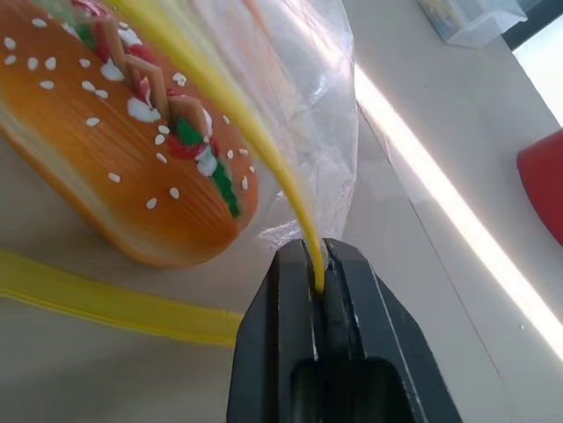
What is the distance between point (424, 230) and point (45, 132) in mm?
184

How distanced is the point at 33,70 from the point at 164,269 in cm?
6.3

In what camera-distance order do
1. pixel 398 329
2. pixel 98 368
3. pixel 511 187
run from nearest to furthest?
pixel 398 329 < pixel 98 368 < pixel 511 187

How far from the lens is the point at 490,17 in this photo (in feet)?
1.148

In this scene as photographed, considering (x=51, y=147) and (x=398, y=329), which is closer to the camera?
(x=398, y=329)

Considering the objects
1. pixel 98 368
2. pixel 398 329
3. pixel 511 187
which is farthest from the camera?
pixel 511 187

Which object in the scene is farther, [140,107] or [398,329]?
[140,107]

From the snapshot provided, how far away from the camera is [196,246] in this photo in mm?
103

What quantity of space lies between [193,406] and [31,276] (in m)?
0.054

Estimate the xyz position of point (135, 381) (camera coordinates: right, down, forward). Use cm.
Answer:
(-3.6, 4.4, 9.0)

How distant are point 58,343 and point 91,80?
0.221ft

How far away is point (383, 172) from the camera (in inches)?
7.77

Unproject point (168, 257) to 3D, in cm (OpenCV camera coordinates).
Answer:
(-3.1, 1.4, 10.1)

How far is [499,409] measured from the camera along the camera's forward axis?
6.54 inches

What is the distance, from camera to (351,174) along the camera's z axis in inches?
6.38

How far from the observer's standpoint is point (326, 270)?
74mm

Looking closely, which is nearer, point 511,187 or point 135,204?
point 135,204

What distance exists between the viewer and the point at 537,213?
0.985ft

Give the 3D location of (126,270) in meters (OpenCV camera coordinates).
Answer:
(-0.044, 0.018, 0.102)

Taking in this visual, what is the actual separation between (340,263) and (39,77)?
0.087m

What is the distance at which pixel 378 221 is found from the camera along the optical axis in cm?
17.4

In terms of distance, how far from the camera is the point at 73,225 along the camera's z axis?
0.101m
